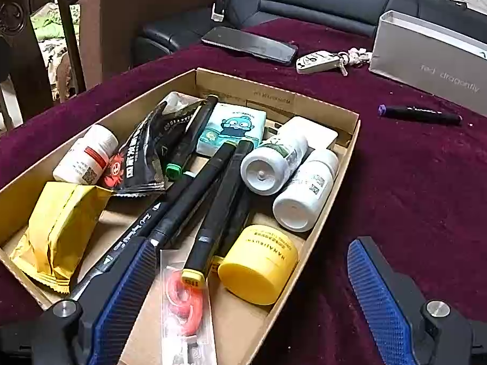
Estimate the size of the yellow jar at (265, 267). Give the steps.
Real size ≈ 3.7 cm
Endpoints: (231, 248), (288, 280)
Apparent size = √((288 − 231)² + (280 − 248)²) = 65 px
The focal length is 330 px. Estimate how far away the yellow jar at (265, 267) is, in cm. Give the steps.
Distance = focal length × real size ÷ apparent size = 330 × 3.7 ÷ 65 = 18.8 cm
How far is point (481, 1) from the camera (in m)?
1.221
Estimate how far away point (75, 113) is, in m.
0.337
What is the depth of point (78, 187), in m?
0.201
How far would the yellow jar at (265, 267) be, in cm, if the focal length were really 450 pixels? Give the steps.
Distance = focal length × real size ÷ apparent size = 450 × 3.7 ÷ 65 = 25.6 cm
